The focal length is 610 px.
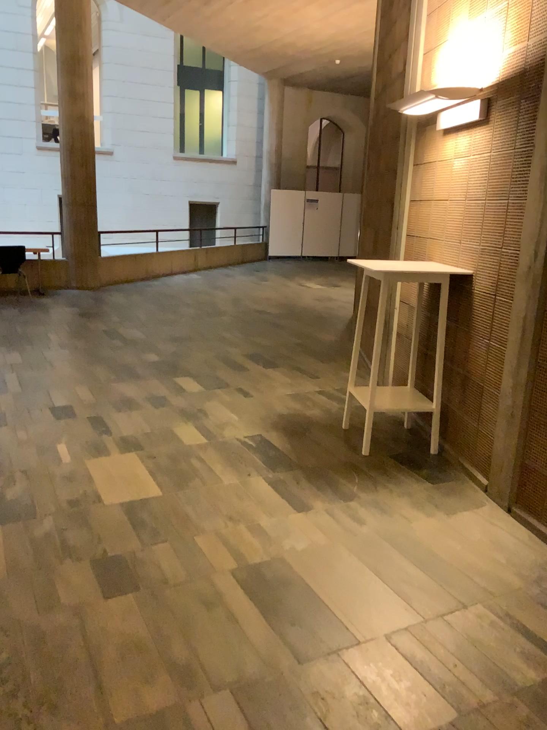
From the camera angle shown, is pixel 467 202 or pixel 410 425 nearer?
pixel 467 202

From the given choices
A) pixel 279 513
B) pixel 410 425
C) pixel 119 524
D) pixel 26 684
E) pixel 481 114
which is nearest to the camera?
pixel 26 684

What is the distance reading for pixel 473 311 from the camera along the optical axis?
354 centimetres

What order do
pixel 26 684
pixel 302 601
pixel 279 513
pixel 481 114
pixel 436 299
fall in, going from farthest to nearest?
pixel 436 299
pixel 481 114
pixel 279 513
pixel 302 601
pixel 26 684

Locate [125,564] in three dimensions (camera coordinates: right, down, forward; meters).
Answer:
(-0.63, 0.85, 2.56)

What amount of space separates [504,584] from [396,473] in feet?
3.61

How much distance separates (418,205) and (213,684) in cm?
352

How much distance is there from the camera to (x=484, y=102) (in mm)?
3363

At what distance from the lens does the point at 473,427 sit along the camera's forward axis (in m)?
3.56

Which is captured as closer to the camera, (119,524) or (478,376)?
(119,524)

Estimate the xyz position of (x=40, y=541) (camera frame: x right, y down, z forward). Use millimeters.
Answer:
(-1047, 797, 2705)

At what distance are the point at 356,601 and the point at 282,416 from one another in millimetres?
2135

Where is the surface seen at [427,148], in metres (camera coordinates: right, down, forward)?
(1.06, -1.49, 4.22)

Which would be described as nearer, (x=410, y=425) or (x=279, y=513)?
(x=279, y=513)

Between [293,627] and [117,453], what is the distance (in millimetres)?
1826

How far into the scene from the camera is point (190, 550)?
106 inches

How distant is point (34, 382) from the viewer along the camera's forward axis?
16.0ft

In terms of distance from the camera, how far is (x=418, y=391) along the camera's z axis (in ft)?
13.5

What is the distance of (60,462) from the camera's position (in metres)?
3.52

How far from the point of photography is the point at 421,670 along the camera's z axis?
2055mm

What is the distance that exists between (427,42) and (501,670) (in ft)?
12.8

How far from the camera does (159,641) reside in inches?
83.7

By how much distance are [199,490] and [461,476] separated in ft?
5.03
